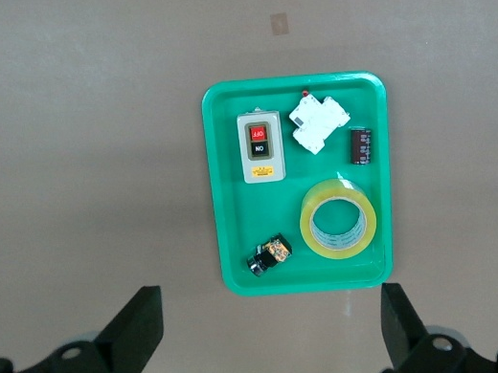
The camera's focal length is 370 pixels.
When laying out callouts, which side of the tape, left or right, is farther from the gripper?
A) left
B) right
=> B) right
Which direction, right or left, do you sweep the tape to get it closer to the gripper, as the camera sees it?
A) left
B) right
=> A) left
